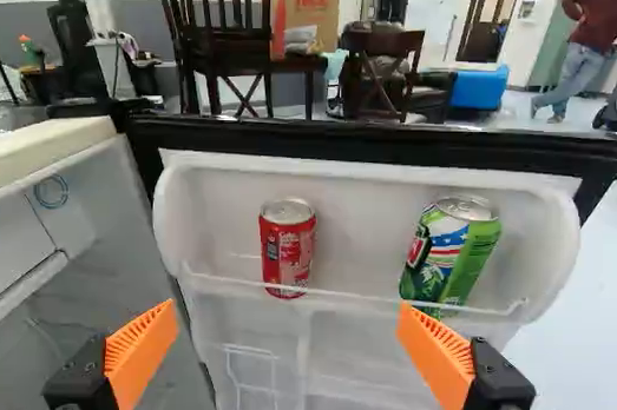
> If the robot visits the red can near column 286, row 220 first and then the green can near column 459, row 230, which way does it travel between them, left or right?
right
> If only the right half of the picture were kept, would the fridge near column 76, row 223 be cropped out?
yes
> If I'm looking into the lens and want the green can near column 459, row 230 moved next to the red can near column 286, row 220, do I move it to my right or left?
right
